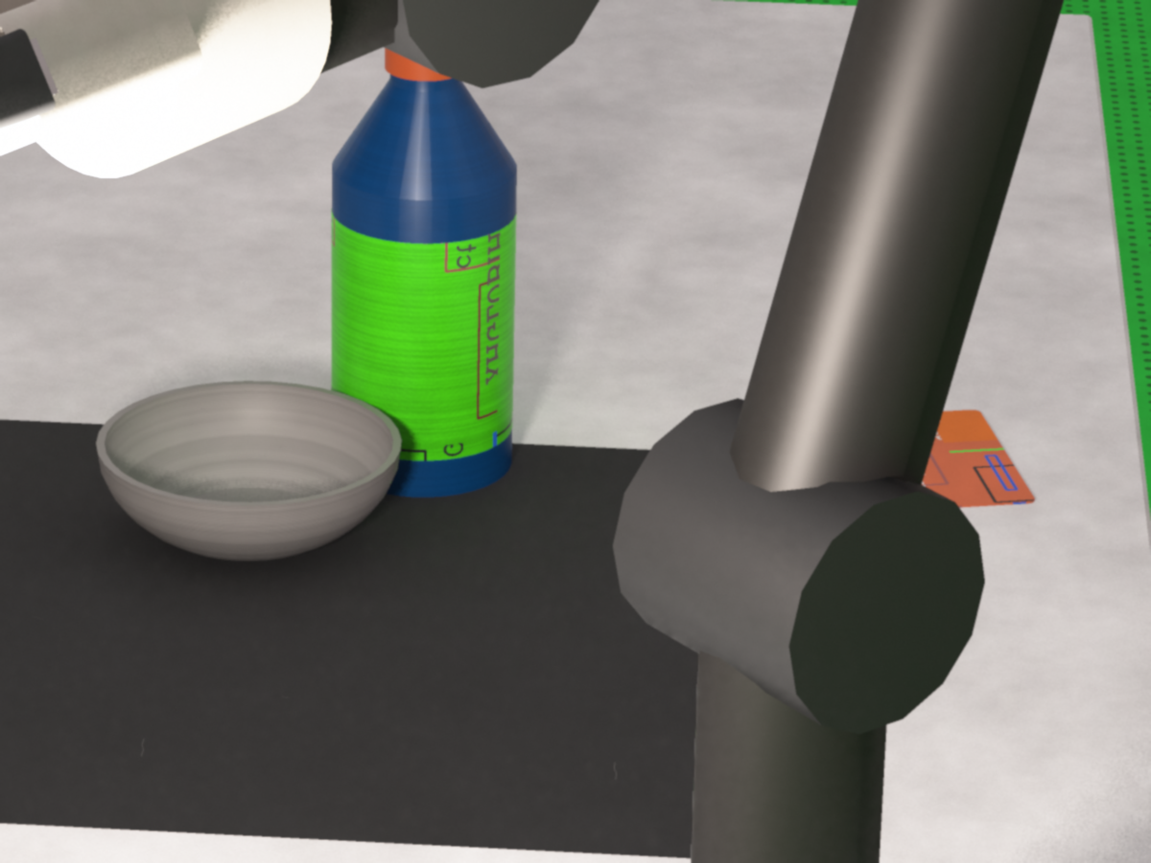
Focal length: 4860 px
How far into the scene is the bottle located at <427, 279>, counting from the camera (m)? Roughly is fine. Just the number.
1.8

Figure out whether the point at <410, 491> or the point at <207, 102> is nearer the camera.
point at <207, 102>

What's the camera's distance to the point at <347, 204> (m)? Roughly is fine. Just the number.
1.8

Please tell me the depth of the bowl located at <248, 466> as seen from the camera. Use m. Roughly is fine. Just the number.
1.8

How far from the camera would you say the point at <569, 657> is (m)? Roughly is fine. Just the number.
1.7

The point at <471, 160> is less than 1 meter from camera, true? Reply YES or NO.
NO

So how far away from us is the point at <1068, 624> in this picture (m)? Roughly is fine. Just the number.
1.7

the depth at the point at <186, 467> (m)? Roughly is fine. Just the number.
1.8

